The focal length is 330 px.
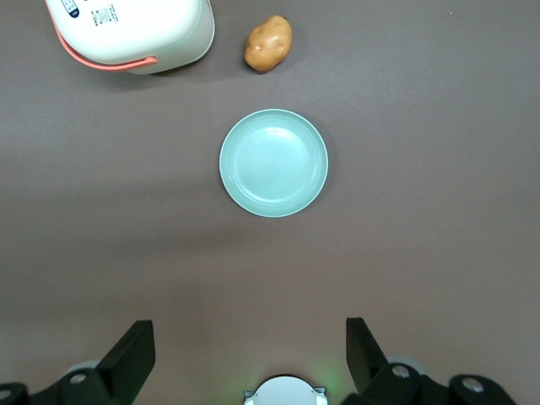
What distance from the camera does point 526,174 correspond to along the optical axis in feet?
2.064

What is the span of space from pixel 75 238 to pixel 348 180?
56.7 centimetres

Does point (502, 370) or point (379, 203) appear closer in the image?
point (379, 203)

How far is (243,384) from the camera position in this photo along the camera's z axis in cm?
74.8

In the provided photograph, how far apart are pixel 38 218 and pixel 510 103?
3.099 ft

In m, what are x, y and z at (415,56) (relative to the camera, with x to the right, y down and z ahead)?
(0.254, -0.263, 0.578)

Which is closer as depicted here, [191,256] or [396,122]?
[396,122]

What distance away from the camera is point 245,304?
2.289 feet

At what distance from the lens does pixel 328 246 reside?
66.6 cm

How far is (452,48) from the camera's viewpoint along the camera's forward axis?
575 millimetres

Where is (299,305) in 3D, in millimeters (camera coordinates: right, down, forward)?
(54, 221, 699)

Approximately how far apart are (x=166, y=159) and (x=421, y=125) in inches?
19.20

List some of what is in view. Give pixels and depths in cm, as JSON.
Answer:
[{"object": "cooker", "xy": [133, 31], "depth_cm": 40.6}, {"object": "plate", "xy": [273, 163], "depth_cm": 61.8}]

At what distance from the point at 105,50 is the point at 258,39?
0.758ft

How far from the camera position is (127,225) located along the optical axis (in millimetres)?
656

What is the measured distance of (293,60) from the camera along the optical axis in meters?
0.580

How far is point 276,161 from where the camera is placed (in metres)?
0.617
